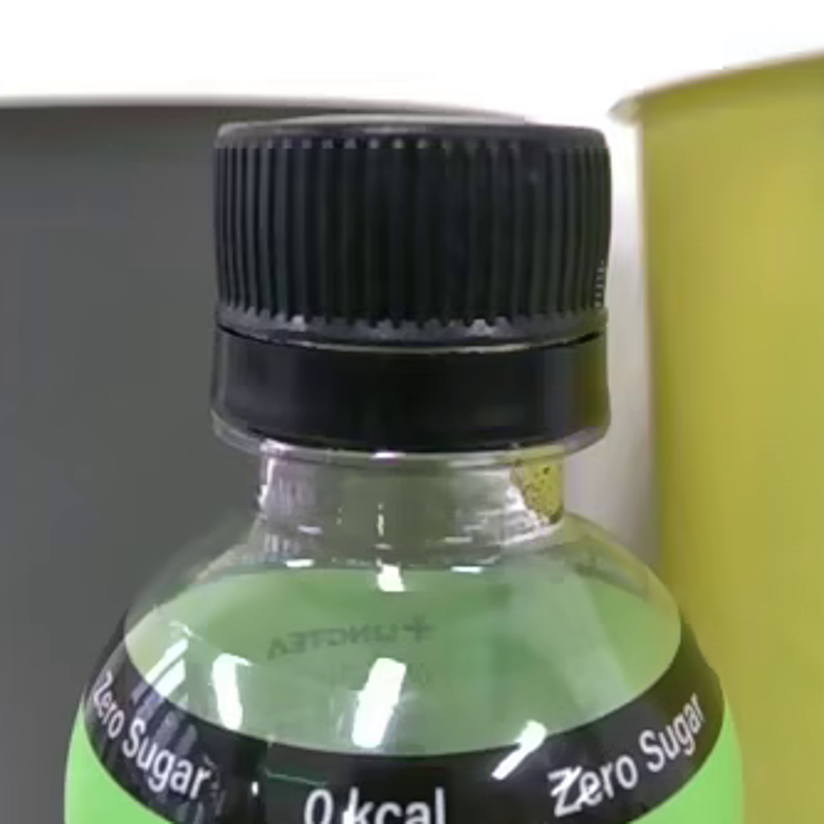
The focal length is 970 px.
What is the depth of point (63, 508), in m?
0.17
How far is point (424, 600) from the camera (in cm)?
7.9
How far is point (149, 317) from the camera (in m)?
0.16
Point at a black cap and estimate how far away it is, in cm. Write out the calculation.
Position in the image: (345, 283)
Endpoints: (410, 451), (413, 117)
Span in the image = √((413 - 410)² + (451 - 117)²) = 334 px
Real span ≈ 2.4 cm
Depth = focal length × real span / span in the image = 970 × 2.4 / 334 = 7.0 cm
